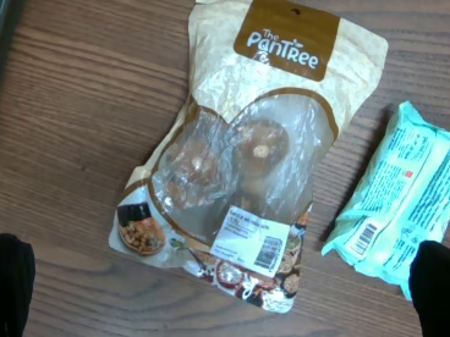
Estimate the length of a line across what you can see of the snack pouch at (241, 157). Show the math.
Real span ≈ 21.7 cm
Opposite edges: (196, 275), (301, 5)
Span in the image = sqrt((301 - 196)^2 + (275 - 5)^2) = 290 px
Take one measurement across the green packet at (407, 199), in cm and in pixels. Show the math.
Real span ≈ 12.2 cm
Opposite edges: (365, 274), (447, 131)
Span in the image = sqrt((447 - 365)^2 + (274 - 131)^2) = 165 px
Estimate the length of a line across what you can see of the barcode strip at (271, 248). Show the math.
Real span ≈ 2.3 cm
Opposite edges: (263, 267), (276, 238)
Span in the image = sqrt((276 - 263)^2 + (267 - 238)^2) = 32 px
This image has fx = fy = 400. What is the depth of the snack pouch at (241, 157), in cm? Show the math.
Depth = focal length * real span / span in the image = 400 * 21.7 / 290 = 29.9 cm
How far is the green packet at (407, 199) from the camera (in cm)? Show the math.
Depth = focal length * real span / span in the image = 400 * 12.2 / 165 = 29.6 cm
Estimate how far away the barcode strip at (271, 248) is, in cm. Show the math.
Depth = focal length * real span / span in the image = 400 * 2.3 / 32 = 28.7 cm
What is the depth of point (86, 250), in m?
0.313
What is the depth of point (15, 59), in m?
0.321
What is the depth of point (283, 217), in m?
0.277
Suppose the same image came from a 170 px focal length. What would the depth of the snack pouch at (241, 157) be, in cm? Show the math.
Depth = focal length * real span / span in the image = 170 * 21.7 / 290 = 12.7 cm
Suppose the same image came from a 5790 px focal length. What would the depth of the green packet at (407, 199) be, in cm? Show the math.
Depth = focal length * real span / span in the image = 5790 * 12.2 / 165 = 428.1 cm
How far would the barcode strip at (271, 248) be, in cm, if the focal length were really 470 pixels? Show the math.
Depth = focal length * real span / span in the image = 470 * 2.3 / 32 = 33.8 cm
